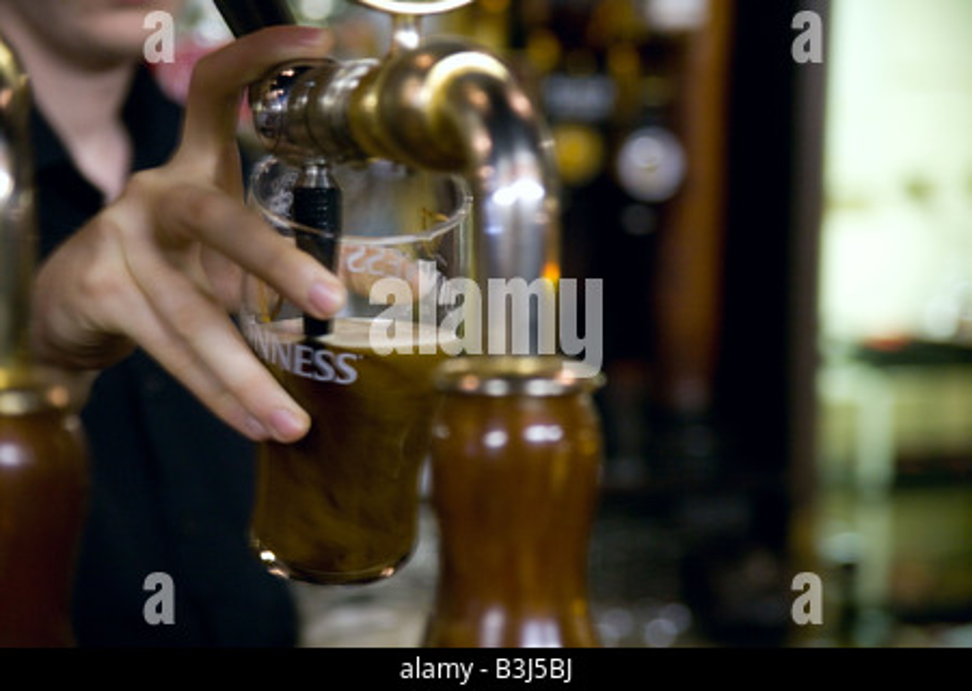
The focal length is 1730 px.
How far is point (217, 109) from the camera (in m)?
0.711
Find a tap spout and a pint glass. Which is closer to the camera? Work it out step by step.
Tap spout: at (491, 158), depth ≈ 50.6 cm
Pint glass: at (357, 372), depth ≈ 64.7 cm
Compare the depths: 50.6 < 64.7
Answer: tap spout
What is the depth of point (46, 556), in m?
0.546
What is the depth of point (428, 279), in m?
0.660
